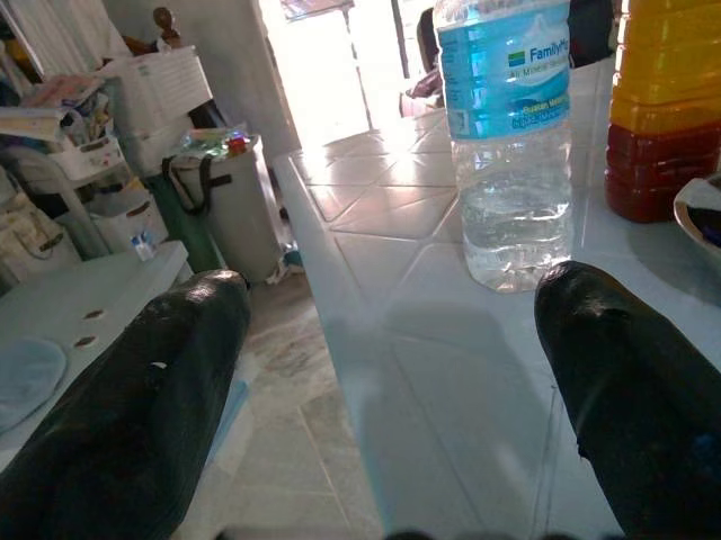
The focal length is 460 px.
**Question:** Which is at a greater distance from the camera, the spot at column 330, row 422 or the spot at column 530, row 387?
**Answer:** the spot at column 330, row 422

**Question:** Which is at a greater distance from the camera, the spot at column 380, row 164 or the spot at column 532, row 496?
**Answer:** the spot at column 380, row 164

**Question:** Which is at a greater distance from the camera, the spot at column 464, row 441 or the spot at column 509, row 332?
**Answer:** the spot at column 509, row 332

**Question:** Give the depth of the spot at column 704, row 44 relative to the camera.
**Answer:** approx. 0.250m

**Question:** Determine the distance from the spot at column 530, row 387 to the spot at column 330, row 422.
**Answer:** approx. 1.042m

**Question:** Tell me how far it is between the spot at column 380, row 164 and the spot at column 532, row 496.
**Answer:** approx. 0.454m

